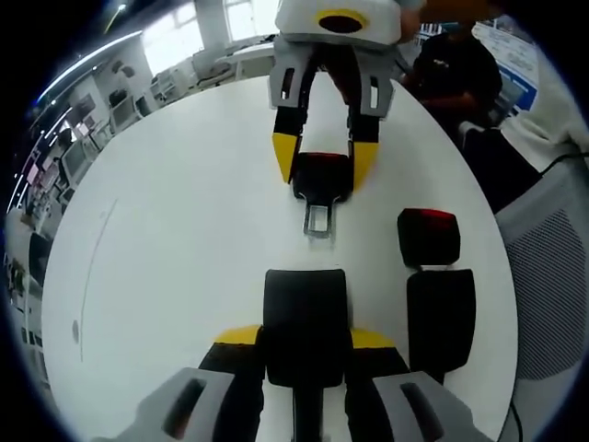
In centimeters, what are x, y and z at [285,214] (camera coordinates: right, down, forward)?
(-1.5, -1.8, 17.0)

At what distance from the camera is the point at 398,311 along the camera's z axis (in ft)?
0.411

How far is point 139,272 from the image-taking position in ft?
0.489

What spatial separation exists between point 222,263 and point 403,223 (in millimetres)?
147

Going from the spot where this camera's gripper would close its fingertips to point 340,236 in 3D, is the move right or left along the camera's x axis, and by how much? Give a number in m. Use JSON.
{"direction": "right", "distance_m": 0.028}

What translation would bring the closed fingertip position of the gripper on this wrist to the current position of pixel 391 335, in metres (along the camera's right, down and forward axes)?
(0.061, 0.015, 0.002)

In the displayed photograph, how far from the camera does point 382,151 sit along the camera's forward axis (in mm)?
206

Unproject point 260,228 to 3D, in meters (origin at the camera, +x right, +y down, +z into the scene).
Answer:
(-0.036, -0.005, 0.165)

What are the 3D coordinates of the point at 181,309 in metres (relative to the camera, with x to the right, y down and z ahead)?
(-0.101, 0.063, 0.132)

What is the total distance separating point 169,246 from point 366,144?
203mm

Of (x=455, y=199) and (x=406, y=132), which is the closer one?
(x=455, y=199)

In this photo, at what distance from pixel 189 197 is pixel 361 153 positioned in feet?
0.597

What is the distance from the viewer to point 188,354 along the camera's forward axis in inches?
4.51

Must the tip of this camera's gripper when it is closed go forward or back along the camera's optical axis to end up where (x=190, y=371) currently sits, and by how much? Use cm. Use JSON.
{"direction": "back", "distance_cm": 6.5}

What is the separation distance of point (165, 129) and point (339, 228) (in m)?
0.421

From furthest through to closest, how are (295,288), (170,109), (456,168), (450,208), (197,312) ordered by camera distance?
(170,109) → (456,168) → (450,208) → (197,312) → (295,288)

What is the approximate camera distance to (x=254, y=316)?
0.131m

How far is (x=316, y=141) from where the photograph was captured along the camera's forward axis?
0.218 meters

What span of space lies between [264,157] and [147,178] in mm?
193

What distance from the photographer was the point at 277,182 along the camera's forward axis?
18.8cm

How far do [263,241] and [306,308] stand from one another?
76 millimetres

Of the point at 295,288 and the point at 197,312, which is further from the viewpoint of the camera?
the point at 197,312

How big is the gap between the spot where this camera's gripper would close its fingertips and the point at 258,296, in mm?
45

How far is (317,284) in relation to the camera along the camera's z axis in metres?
0.106

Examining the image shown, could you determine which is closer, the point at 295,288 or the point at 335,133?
the point at 295,288

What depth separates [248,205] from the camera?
0.177m

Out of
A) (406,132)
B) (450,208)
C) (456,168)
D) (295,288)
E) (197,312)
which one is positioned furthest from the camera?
(406,132)
